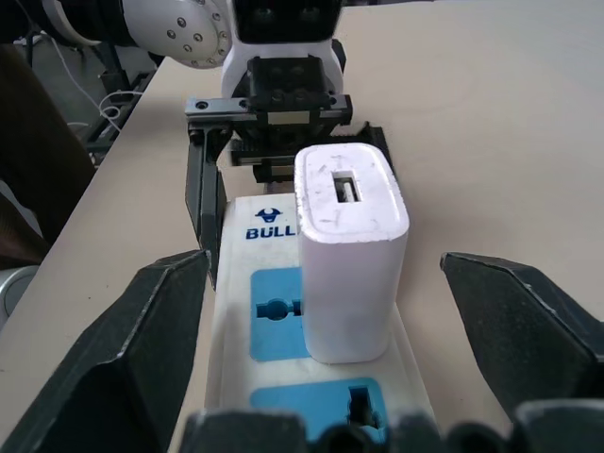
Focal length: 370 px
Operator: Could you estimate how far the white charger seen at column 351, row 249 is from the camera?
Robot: 7.7 cm
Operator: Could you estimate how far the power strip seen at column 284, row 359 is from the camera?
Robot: 10.1 cm
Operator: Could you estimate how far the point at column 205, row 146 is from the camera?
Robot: 16.3 cm
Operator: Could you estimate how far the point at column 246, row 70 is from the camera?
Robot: 18.4 cm
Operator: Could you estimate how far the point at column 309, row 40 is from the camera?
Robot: 16.8 cm
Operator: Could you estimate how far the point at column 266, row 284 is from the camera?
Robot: 12.0 cm
